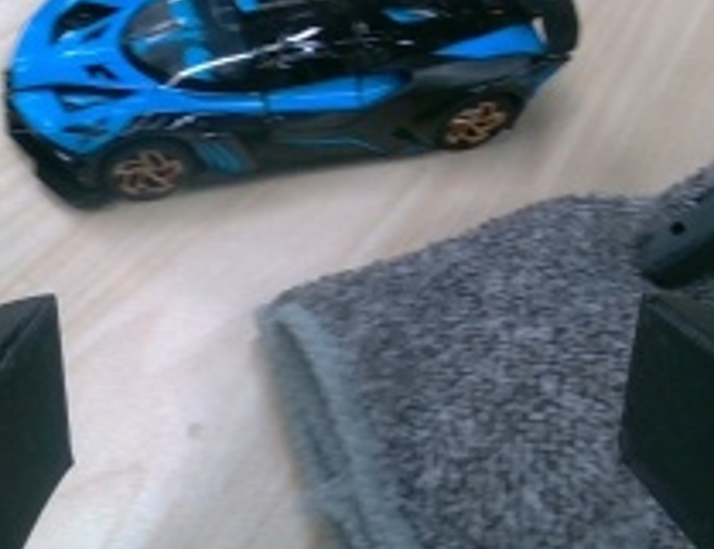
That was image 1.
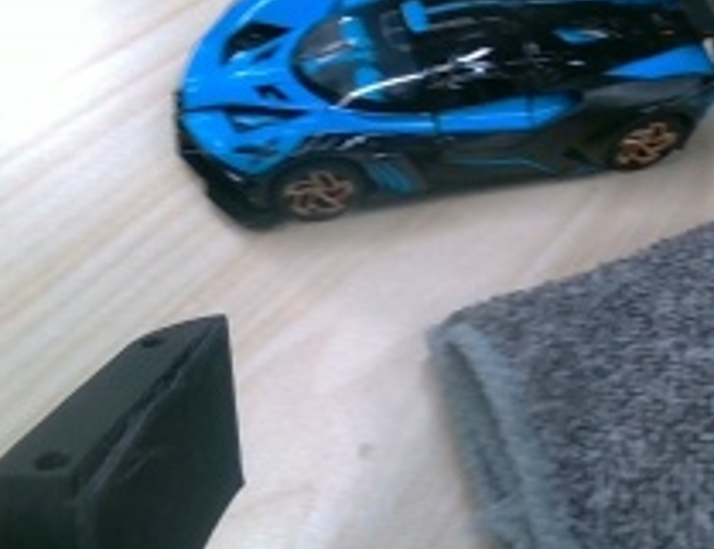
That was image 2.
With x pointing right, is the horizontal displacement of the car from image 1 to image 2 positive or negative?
positive
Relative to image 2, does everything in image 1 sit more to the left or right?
left
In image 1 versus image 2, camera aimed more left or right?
right
